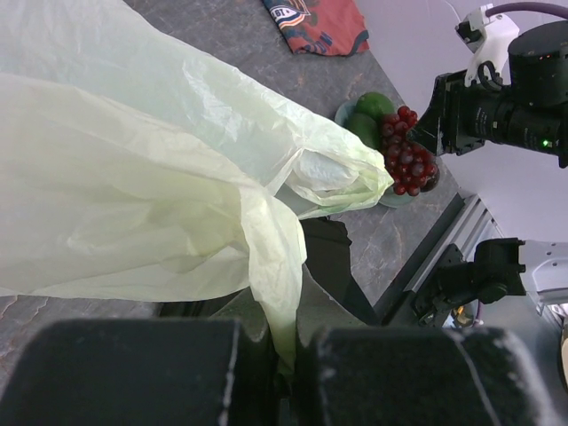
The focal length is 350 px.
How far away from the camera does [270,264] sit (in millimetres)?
101

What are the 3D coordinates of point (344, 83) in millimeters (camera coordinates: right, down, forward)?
(109, -257, 680)

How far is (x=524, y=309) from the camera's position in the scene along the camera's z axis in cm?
77.1

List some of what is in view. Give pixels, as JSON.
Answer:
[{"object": "bag", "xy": [134, 196]}]

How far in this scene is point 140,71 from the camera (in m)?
0.243

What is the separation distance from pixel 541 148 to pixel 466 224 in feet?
1.437

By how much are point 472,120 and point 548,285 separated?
27.5 cm

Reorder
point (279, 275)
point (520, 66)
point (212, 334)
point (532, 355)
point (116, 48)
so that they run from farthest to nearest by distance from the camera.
point (532, 355) > point (520, 66) > point (116, 48) > point (279, 275) > point (212, 334)

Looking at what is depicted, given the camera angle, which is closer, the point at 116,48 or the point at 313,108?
the point at 116,48

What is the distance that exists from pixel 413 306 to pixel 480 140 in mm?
283

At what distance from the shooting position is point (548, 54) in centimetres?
28.8

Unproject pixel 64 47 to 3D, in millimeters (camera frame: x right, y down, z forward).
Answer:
(-158, -117, 241)

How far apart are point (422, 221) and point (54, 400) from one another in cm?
69.8

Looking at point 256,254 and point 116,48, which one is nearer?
point 256,254

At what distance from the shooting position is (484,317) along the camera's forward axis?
0.674 m

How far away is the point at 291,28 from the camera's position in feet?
2.025

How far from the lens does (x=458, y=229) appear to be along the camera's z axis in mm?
731

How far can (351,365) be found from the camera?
1.23 inches
